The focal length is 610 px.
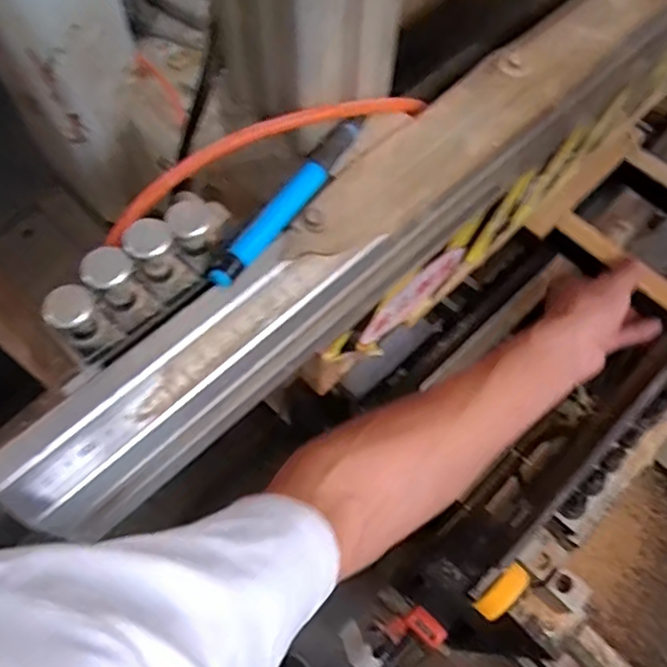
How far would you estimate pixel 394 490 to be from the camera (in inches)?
15.33

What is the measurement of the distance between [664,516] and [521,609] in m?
1.22

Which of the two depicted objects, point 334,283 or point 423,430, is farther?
point 423,430

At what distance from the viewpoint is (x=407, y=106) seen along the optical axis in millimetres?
334

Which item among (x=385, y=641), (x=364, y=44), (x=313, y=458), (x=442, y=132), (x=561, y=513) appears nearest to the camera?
(x=364, y=44)

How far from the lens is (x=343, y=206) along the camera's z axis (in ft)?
1.00

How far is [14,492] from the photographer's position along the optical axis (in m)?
0.25

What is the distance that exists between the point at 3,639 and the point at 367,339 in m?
0.28

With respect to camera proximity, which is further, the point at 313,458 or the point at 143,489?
the point at 313,458

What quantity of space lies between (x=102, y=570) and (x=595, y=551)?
4.992 feet

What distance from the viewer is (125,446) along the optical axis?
26.3cm

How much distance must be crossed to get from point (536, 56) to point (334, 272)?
18.4 cm

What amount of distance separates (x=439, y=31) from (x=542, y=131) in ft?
1.28

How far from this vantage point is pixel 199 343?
277 mm

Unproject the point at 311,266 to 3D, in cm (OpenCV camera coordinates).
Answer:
(-1.1, -3.2, 29.6)

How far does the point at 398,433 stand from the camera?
41.0cm

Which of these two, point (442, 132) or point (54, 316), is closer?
point (54, 316)

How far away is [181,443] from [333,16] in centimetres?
21.0

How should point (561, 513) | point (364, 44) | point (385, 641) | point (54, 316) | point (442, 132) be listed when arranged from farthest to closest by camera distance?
point (385, 641) > point (561, 513) > point (442, 132) > point (364, 44) > point (54, 316)

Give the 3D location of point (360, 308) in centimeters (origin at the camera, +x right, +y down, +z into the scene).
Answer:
(1.6, -1.5, 36.6)

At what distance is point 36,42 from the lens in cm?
72.8

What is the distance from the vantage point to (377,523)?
386mm

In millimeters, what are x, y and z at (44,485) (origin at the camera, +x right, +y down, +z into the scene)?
(-120, 63, 252)
